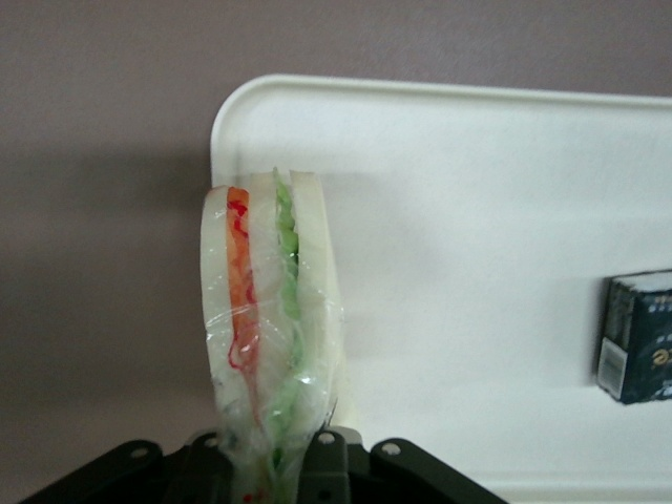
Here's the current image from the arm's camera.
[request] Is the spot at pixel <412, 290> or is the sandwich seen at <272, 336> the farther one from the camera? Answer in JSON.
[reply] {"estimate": "spot at pixel <412, 290>"}
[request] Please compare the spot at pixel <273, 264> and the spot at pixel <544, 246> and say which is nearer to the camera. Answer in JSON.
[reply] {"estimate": "spot at pixel <273, 264>"}
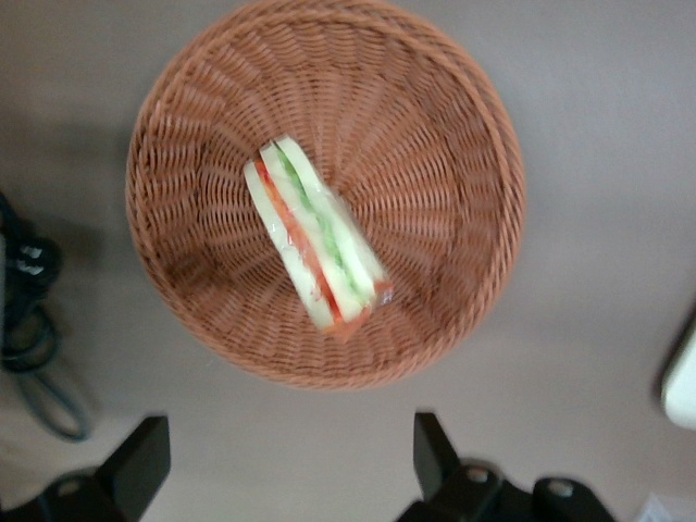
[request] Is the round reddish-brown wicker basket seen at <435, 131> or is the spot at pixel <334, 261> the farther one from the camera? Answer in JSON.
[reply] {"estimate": "round reddish-brown wicker basket seen at <435, 131>"}
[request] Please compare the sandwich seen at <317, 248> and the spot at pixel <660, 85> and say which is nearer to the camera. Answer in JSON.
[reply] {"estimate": "sandwich seen at <317, 248>"}
